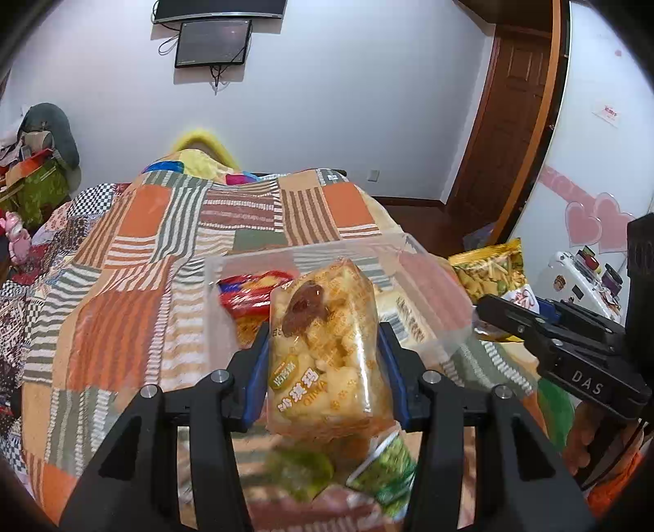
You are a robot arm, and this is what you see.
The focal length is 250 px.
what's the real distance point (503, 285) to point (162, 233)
Roughly 59.6 cm.
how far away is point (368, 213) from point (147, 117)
Roughly 138.4 cm.
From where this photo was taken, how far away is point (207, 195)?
Roughly 55.6 cm.
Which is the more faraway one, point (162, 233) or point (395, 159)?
Point (395, 159).
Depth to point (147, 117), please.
Roughly 97.0 cm.
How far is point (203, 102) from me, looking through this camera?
Roughly 107.8 cm.
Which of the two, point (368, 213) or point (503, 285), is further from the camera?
Point (368, 213).
